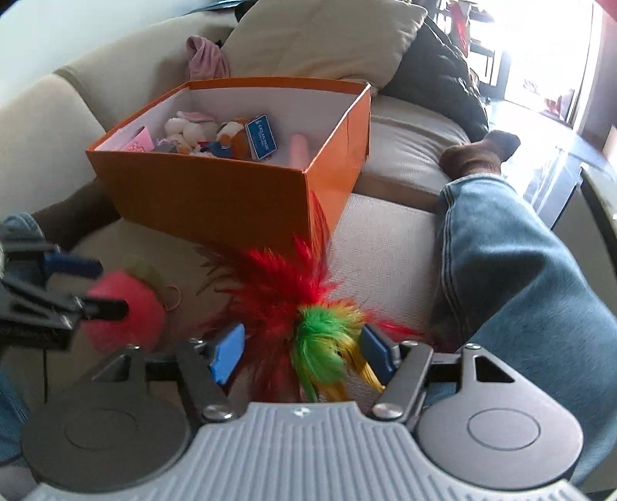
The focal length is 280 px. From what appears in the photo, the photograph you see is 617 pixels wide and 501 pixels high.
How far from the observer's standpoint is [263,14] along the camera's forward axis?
1.694 ft

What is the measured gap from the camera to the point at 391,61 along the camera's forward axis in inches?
19.02

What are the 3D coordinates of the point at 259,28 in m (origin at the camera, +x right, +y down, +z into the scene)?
(-0.104, -0.545, 0.518)

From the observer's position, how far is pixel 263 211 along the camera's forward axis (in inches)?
8.82

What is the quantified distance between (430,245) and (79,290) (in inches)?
17.26

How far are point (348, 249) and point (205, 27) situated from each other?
0.785m

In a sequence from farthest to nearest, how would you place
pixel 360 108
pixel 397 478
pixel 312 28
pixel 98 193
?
pixel 312 28 > pixel 98 193 > pixel 360 108 > pixel 397 478

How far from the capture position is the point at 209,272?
0.944 feet

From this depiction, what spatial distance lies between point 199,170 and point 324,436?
215 mm

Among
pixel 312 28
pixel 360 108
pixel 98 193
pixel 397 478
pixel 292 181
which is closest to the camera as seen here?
pixel 397 478

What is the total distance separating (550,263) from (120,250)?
17.08 inches

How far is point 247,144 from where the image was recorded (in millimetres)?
367

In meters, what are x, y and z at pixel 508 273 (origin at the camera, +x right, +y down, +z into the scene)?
(0.143, 0.011, 0.165)

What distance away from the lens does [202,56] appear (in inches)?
20.14

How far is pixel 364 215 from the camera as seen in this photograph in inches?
13.14

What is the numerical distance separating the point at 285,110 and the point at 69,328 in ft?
1.181

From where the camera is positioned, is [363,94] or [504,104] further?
[504,104]

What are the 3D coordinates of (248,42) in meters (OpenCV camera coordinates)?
(-0.128, -0.501, 0.526)

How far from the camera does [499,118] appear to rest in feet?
4.908

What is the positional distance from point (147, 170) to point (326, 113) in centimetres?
23.3

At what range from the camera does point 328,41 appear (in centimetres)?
48.1

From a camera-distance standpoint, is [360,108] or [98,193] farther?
[98,193]

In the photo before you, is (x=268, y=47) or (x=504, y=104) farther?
(x=504, y=104)
